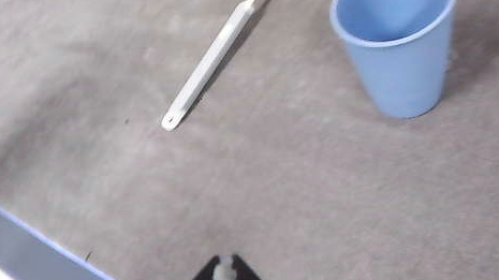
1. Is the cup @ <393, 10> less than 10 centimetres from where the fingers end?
No
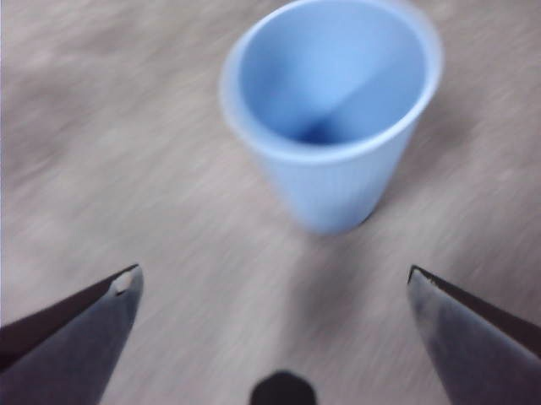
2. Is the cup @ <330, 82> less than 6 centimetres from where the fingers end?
No
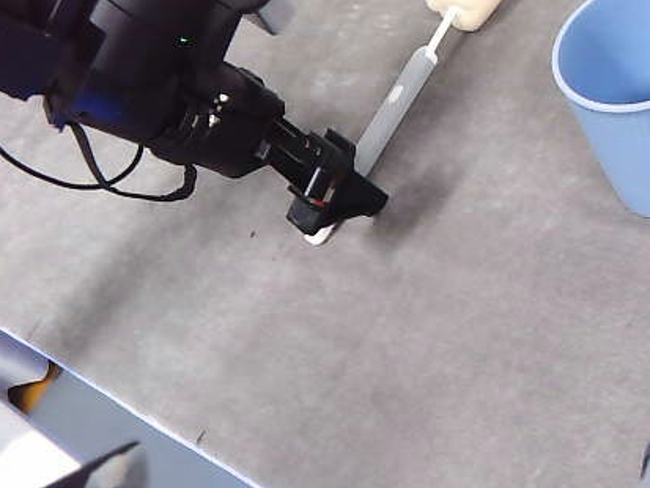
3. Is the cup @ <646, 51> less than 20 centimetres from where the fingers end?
No
